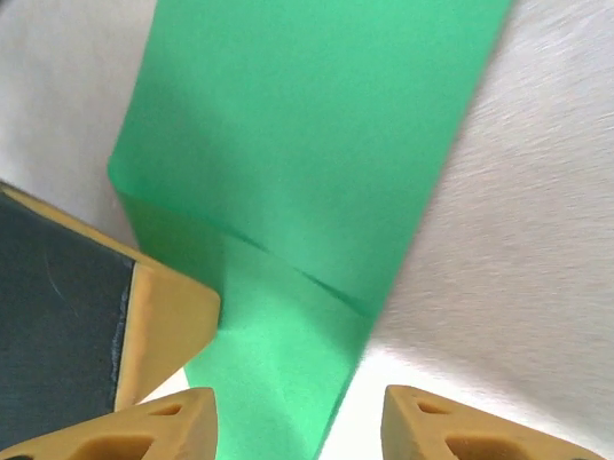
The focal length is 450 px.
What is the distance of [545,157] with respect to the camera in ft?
0.330

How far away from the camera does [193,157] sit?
13.7cm

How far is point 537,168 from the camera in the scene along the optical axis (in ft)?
0.332

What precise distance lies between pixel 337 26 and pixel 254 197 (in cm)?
5.0

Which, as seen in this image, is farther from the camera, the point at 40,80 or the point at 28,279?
the point at 40,80

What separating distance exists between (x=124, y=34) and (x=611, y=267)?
15.0 centimetres

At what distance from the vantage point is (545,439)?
0.226 feet

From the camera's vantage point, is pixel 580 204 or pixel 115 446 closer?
pixel 115 446

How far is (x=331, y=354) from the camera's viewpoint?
4.90 inches

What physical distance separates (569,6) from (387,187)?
0.053 metres

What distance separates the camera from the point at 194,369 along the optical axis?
144 millimetres

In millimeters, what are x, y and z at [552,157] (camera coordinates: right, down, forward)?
(54, -16, 100)

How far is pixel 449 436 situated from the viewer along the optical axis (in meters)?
0.070

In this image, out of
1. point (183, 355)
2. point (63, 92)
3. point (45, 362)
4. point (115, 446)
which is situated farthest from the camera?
point (63, 92)

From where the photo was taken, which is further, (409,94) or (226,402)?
(226,402)

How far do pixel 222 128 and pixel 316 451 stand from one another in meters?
0.098

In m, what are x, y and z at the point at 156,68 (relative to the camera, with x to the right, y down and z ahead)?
(-0.047, -0.050, 0.140)

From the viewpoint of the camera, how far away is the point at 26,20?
16.1cm

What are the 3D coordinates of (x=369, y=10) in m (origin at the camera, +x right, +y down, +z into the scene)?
(0.015, -0.054, 0.113)

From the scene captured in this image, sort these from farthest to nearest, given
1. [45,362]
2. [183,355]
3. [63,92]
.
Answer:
[63,92]
[183,355]
[45,362]

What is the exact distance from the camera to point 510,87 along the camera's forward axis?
102 millimetres

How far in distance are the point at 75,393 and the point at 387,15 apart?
0.114 meters

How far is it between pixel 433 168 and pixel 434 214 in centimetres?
1.1
